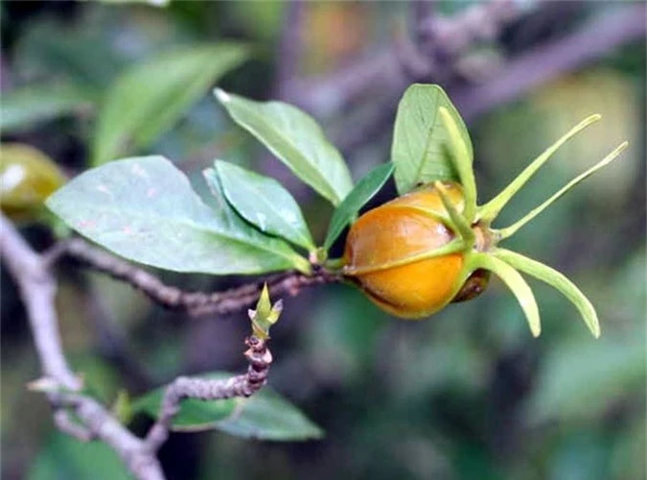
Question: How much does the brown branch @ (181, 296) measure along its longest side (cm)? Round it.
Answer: 5cm

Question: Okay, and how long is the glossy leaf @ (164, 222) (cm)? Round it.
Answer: 4cm

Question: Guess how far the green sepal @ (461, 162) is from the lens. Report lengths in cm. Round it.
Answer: 27cm

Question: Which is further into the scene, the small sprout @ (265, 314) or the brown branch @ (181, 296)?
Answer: the brown branch

